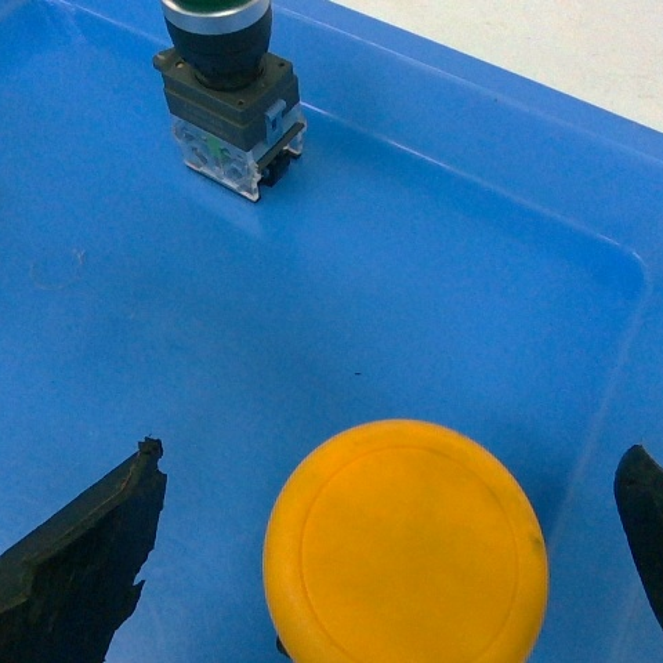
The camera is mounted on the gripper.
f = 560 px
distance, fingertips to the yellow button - 2.7 cm
